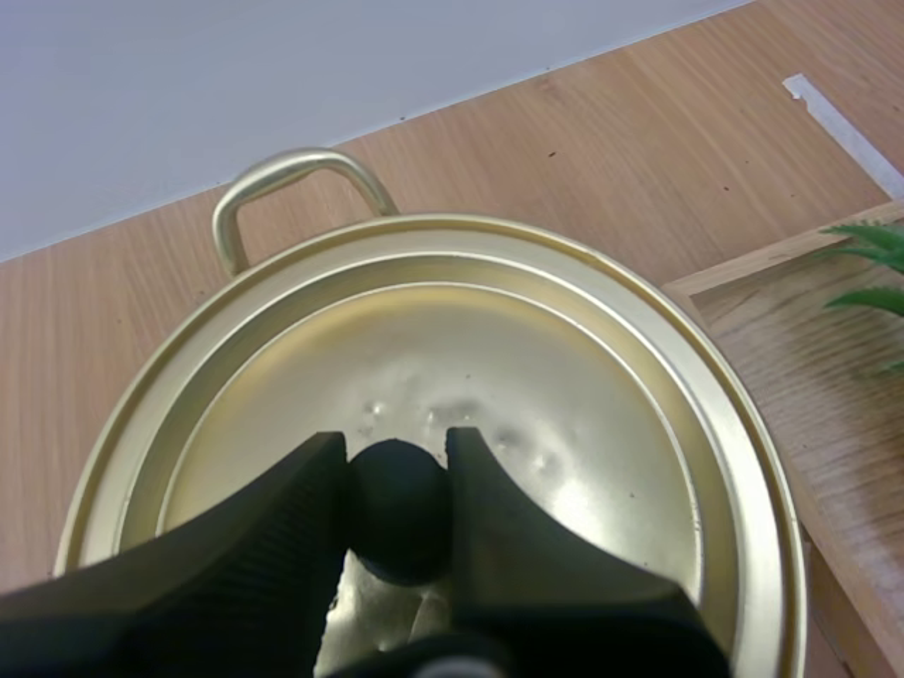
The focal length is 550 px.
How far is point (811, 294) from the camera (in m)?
0.214
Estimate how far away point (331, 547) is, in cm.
11.1
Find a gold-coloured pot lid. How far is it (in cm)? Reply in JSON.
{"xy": [406, 328], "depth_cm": 15.2}
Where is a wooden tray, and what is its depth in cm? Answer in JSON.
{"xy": [808, 360], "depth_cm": 20.4}
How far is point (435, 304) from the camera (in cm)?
15.4
